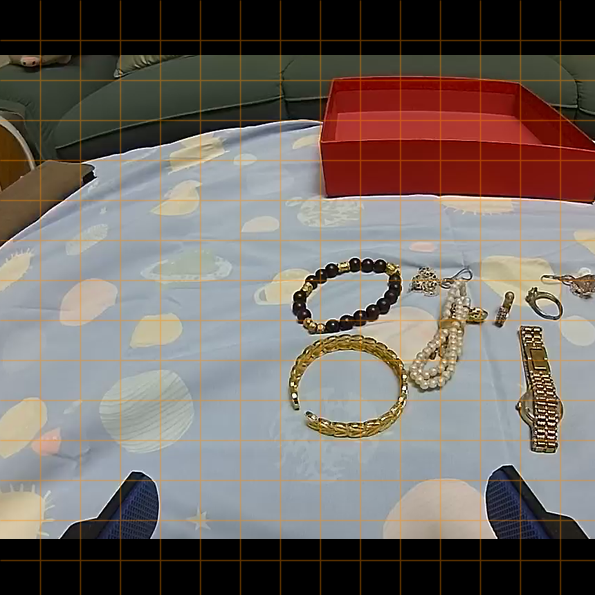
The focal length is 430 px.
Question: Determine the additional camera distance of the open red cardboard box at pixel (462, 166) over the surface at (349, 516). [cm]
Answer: roughly 15.5 cm

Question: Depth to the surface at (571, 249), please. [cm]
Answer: roughly 26.0 cm

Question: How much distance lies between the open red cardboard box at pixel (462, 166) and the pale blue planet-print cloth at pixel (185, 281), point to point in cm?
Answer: roughly 22.4 cm

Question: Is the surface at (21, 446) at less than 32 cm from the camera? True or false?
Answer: true

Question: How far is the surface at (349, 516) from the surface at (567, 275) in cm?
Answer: roughly 20.6 cm

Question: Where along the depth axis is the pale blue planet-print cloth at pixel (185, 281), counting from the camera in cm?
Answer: roughly 28.9 cm

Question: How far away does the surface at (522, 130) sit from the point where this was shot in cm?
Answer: roughly 43.3 cm

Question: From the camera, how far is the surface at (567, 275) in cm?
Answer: roughly 24.0 cm

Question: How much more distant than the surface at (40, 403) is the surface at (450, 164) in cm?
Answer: roughly 8.4 cm

